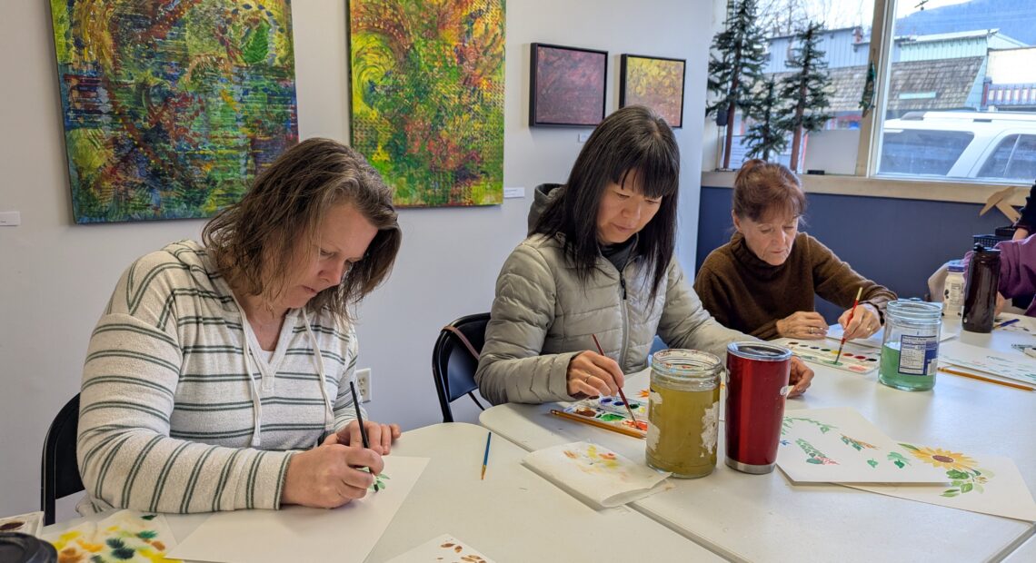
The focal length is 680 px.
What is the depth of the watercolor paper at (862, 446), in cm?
106.8
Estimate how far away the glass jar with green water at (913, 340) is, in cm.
137.7
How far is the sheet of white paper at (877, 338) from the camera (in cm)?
183.7
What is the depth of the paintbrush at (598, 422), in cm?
119.3
